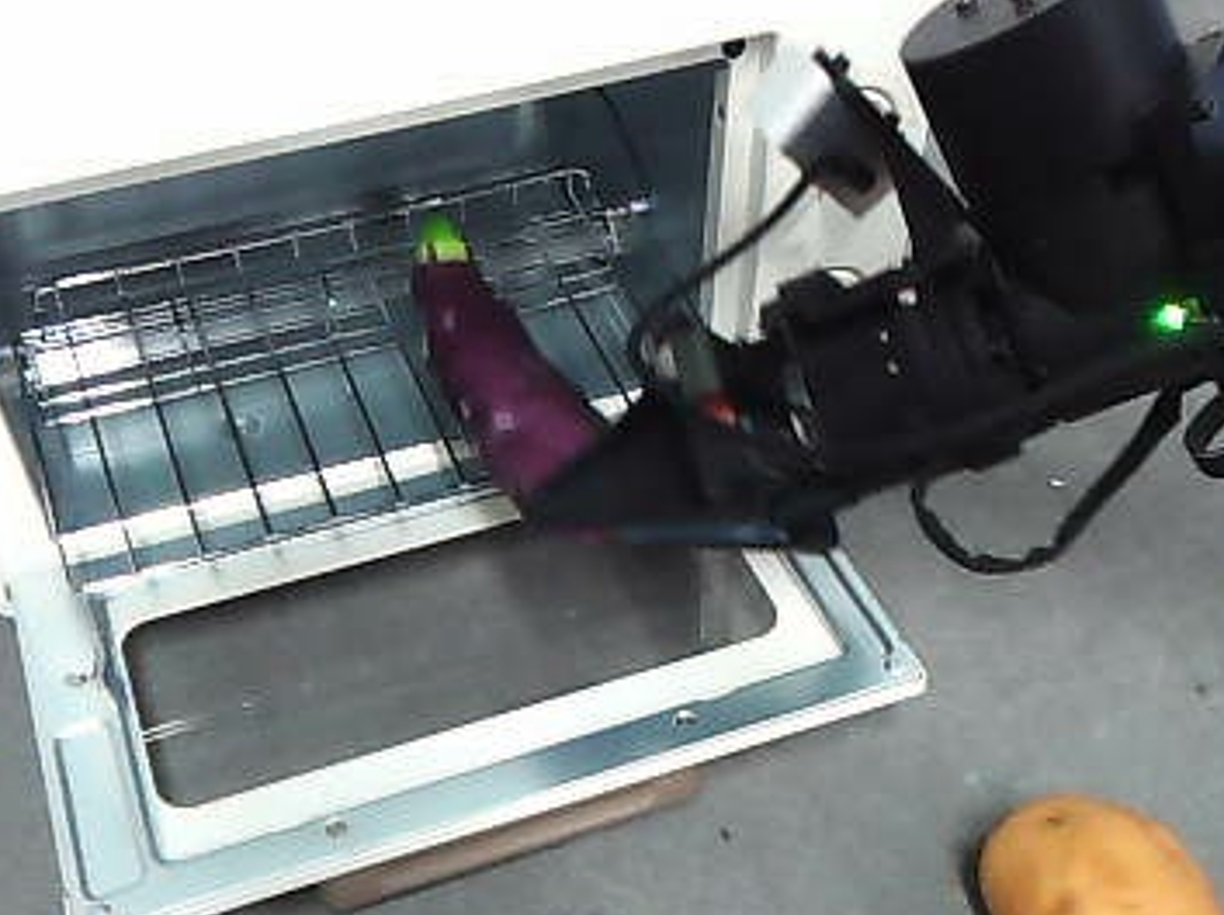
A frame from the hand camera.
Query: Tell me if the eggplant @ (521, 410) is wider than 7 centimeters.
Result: no
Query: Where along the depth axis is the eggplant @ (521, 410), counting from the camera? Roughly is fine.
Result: Depth: 55 centimeters.
